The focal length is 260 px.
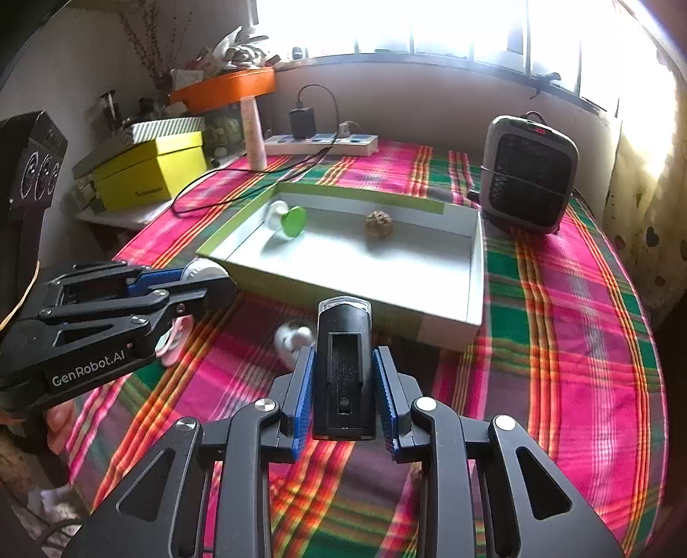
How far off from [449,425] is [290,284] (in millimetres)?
148

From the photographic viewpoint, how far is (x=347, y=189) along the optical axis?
0.279 m

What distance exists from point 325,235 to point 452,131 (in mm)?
474

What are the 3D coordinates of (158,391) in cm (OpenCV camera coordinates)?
(-14.6, 8.3, 16.2)

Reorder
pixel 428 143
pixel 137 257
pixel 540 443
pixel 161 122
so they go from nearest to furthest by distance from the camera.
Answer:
pixel 540 443, pixel 137 257, pixel 161 122, pixel 428 143

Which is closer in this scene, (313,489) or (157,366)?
(313,489)

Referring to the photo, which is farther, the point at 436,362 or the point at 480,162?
the point at 480,162

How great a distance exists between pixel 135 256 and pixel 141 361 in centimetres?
31.8

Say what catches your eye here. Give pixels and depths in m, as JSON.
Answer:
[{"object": "black lamp", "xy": [344, 365], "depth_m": 0.104}]

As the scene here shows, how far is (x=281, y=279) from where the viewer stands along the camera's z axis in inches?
7.46

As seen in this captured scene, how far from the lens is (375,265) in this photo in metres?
0.238

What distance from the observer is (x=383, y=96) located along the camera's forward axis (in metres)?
0.508

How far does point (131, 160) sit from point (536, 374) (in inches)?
26.70

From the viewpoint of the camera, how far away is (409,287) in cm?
21.8

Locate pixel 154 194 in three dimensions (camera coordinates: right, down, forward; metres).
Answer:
(-0.376, -0.188, 0.410)

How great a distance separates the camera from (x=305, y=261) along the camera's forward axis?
24.9 cm

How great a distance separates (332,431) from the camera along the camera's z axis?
0.091m

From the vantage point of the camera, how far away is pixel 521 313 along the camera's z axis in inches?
7.46
